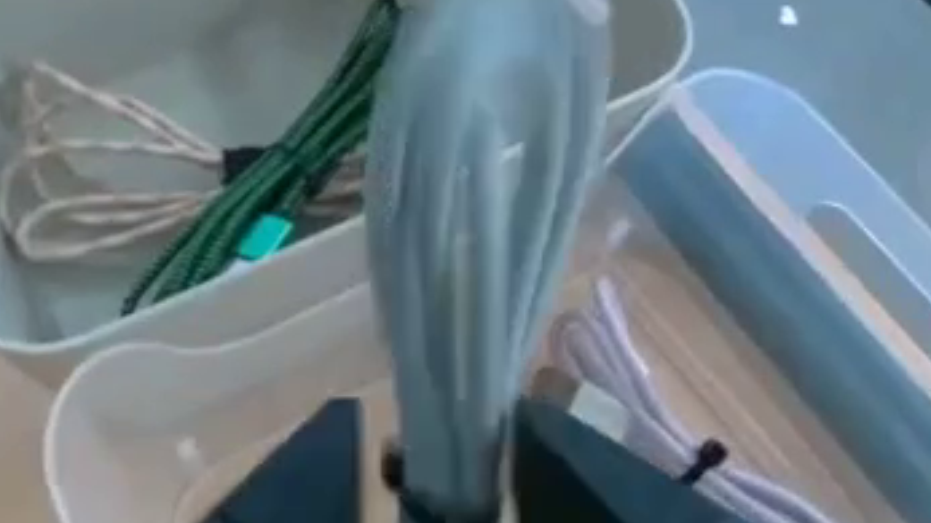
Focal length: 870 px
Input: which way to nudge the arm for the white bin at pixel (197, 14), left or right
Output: Left
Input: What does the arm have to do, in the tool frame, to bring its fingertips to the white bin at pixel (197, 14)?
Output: 69 mm to the left; 37 mm up; 218 mm forward
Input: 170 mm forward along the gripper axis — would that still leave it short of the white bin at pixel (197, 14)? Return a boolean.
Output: True
